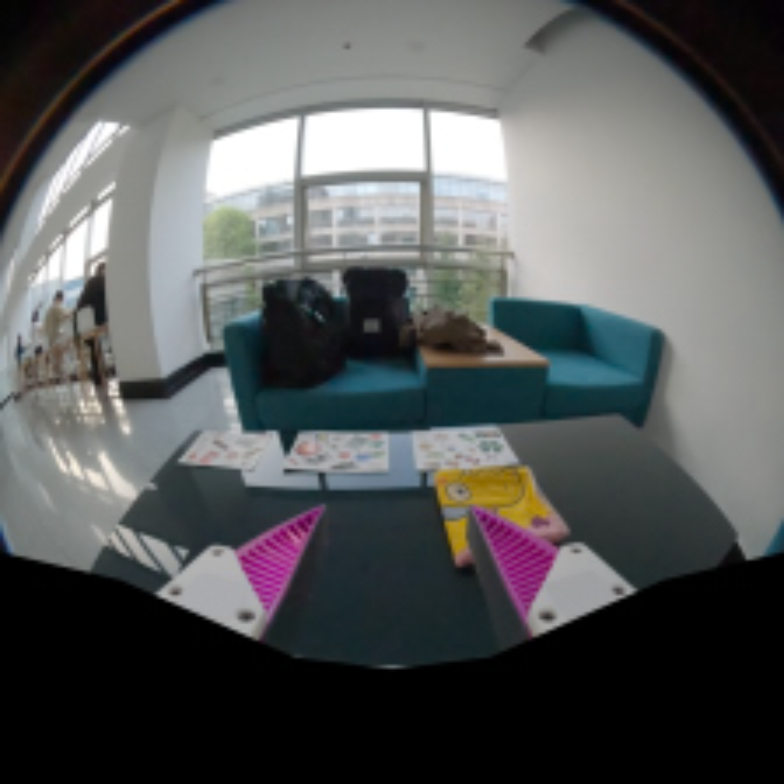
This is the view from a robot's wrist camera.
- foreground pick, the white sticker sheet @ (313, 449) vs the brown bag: white sticker sheet
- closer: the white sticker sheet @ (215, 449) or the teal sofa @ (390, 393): white sticker sheet
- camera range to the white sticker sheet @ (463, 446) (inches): 24.9
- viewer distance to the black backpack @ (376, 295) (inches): 53.8
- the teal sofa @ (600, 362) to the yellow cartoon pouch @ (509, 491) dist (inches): 50.2
